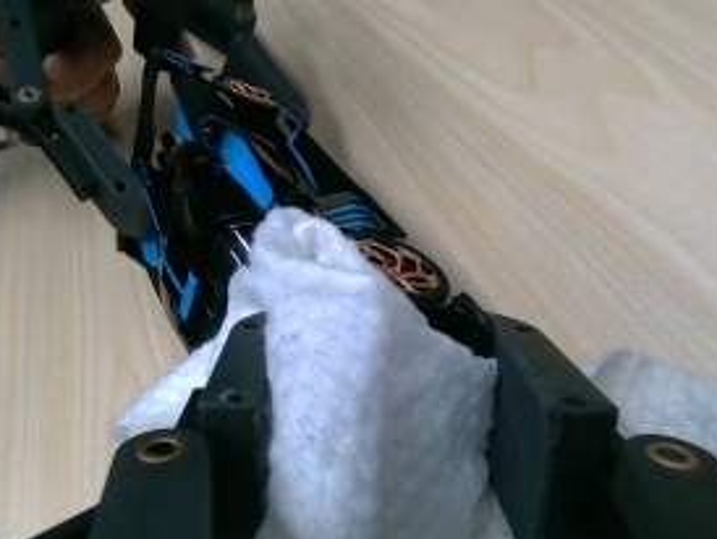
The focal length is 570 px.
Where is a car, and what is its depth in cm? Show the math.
Location: (236, 163)
Edge pixels: (163, 299), (324, 153)
Apparent size = √((324 - 163)² + (299 - 153)²) = 217 px
Actual size ≈ 6.5 cm
Distance = focal length × actual size / apparent size = 570 × 6.5 / 217 = 17.1 cm
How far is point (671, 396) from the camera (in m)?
0.10
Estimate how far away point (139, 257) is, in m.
0.19
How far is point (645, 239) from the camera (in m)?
0.14
